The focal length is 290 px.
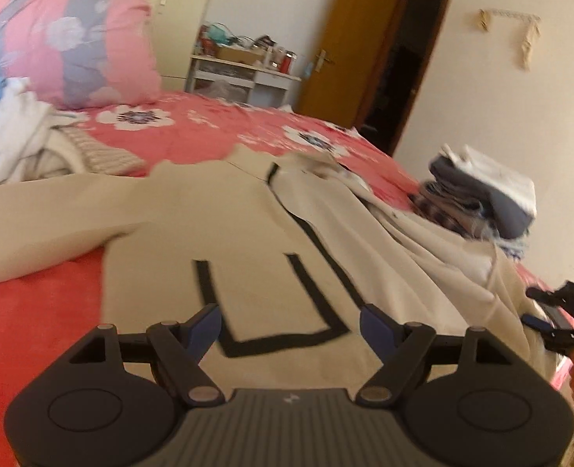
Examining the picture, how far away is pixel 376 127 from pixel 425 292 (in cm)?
279.8

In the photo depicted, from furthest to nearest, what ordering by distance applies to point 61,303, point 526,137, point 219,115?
point 526,137
point 219,115
point 61,303

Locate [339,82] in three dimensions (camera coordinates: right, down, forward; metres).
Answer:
(0.428, -1.239, 2.132)

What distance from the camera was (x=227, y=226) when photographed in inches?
13.20

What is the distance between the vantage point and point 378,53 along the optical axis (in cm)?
219.4

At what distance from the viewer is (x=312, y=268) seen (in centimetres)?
31.8

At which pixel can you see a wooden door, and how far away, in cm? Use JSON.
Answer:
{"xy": [350, 48], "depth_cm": 198.6}

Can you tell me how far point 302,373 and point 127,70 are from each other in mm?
885

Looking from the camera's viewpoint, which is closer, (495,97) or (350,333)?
(350,333)

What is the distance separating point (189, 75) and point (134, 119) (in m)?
1.451

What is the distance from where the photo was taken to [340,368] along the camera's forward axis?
0.218 metres

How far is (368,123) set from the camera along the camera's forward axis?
2731 millimetres

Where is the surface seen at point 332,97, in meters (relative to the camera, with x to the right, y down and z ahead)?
(0.373, -1.119, 2.180)

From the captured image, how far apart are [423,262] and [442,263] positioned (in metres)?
0.033

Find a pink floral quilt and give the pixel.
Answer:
(73, 40)

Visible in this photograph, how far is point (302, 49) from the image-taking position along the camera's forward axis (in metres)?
2.106

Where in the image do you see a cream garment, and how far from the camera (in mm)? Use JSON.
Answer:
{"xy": [249, 224], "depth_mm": 352}

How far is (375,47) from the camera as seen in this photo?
6.984 ft

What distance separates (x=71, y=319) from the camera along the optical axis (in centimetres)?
17.9

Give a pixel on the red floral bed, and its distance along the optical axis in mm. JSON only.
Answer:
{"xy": [194, 130], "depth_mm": 680}

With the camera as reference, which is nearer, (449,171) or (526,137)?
(449,171)
